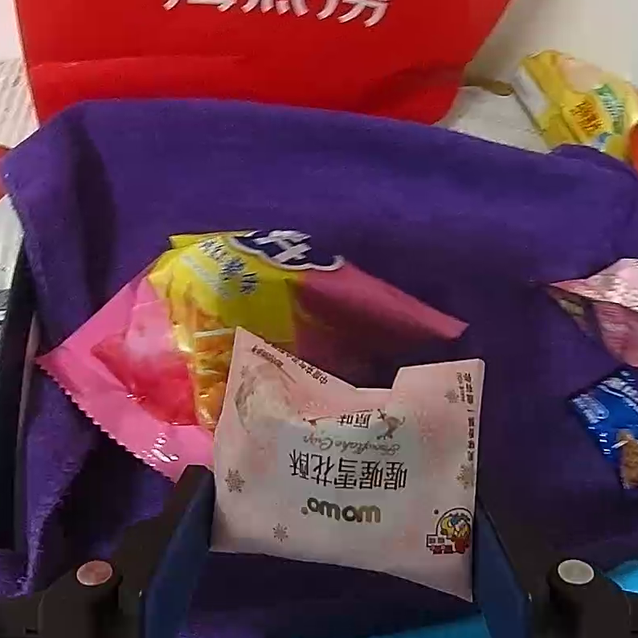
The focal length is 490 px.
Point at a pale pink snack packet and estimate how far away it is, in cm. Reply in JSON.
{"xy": [346, 468], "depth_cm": 9.3}
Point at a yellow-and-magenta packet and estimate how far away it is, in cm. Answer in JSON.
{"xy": [254, 283], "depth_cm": 12.0}
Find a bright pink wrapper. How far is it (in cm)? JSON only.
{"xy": [133, 379], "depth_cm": 14.6}
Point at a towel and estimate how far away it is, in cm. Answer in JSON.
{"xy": [342, 186], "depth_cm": 22.3}
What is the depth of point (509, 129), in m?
0.32
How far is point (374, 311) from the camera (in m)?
0.14
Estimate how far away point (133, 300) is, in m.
0.14
